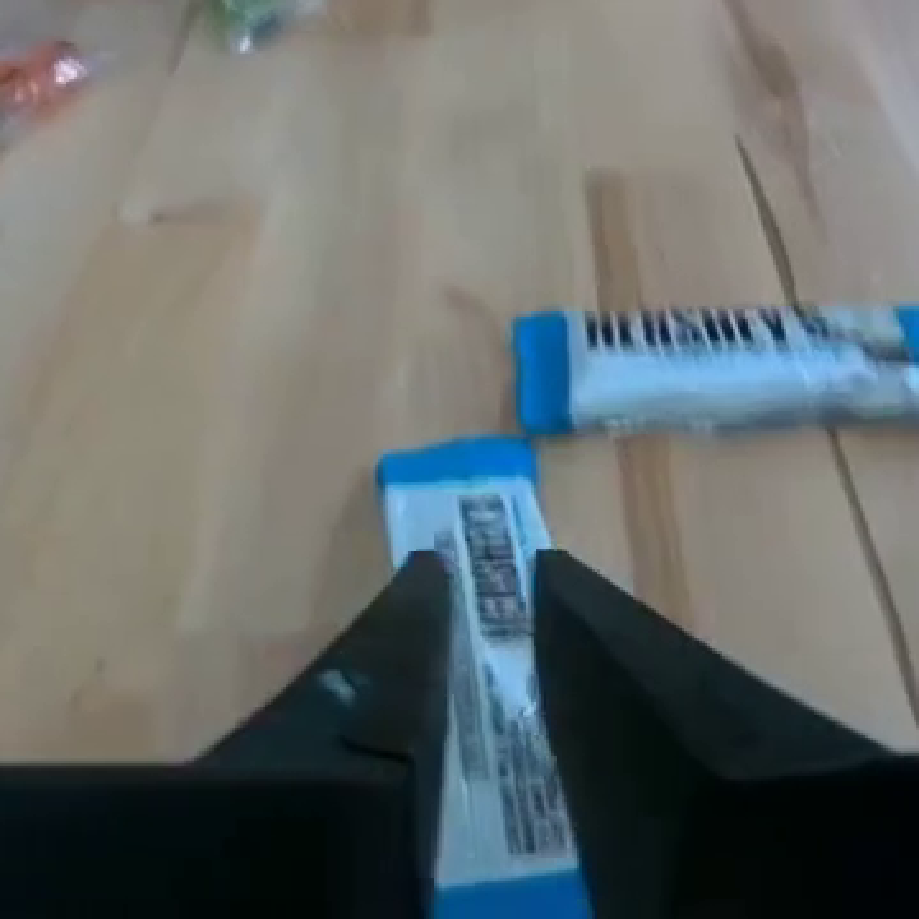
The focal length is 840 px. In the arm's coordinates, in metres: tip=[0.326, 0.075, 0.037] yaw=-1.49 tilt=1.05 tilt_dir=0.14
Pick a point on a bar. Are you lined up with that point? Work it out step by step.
Bar: pixel (473, 547)
Spot straight below the gripper: (514, 697)
Error right in the picture ≈ -0.007 m
Error up in the picture ≈ 0.029 m
Picture right, in the arm's axes = (cos(yaw), sin(yaw)) = (cos(-1.49), sin(-1.49)) = (0.081, -0.997)
Picture up, in the arm's axes = (-sin(yaw), cos(yaw)) = (0.997, 0.081)
Move = error right × picture right + error up × picture up = -0.007 × (0.081, -0.997) + 0.029 × (0.997, 0.081) = (0.028, 0.009) m
Target = tip + move = (0.326, 0.075) + (0.028, 0.009) = (0.354, 0.084) m
Length of the move = √(0.028² + 0.009²) = 0.029 m
Lined up (within 0.02 m)? 0.029 ≥ 0.02, so no
